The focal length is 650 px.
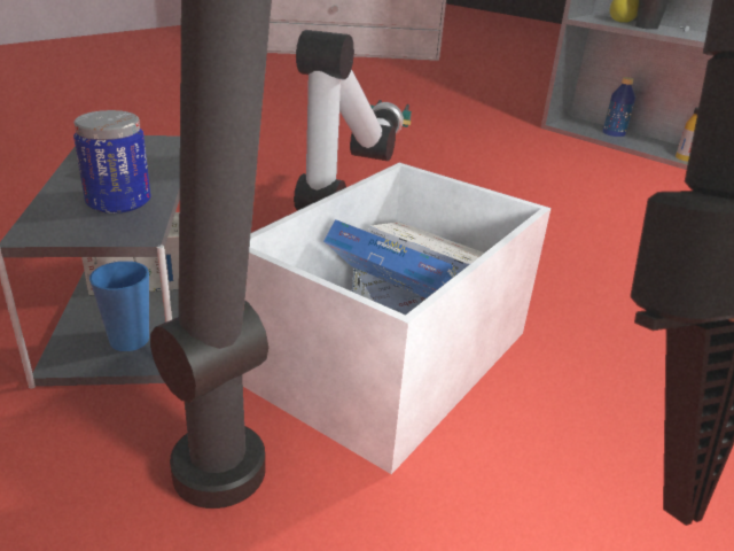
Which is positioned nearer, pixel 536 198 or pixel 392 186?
pixel 392 186

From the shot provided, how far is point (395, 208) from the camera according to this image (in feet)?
3.562

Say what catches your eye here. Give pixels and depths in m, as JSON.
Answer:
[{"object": "box", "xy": [389, 260], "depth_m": 0.857}, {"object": "jar", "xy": [111, 161], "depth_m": 0.816}, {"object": "cup", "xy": [123, 303], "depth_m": 0.876}]

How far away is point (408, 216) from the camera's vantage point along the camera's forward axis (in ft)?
3.556

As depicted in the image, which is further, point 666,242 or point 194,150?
point 194,150

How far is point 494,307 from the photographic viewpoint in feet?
2.908

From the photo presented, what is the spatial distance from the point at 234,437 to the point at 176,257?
42.8cm

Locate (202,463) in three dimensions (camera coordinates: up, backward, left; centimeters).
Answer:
(-20.7, -71.4, 18.2)

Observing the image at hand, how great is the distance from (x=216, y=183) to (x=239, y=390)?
0.259m

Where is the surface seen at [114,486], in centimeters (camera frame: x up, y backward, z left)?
(-24.1, -73.7, 29.0)

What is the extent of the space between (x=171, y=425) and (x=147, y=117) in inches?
51.44

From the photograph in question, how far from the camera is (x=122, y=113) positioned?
0.854 metres

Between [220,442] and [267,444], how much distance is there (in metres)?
0.120

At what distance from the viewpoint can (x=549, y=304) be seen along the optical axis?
1.133 meters

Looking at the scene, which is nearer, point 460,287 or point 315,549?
point 315,549

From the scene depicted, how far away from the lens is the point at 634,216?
4.846ft

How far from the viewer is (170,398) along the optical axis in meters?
0.867

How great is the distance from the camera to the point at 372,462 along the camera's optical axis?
793 mm
